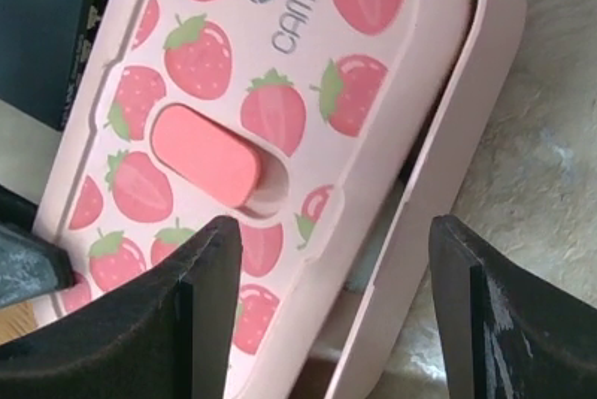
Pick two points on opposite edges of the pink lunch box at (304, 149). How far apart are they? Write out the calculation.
Physical size ≈ 12.1 cm
Edge pixels: (89, 60), (448, 209)
Apparent size = sqrt((448 - 89)^2 + (209 - 60)^2) = 389 px
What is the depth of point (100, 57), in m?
0.205
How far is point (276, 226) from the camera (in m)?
0.177
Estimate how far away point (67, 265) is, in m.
0.212
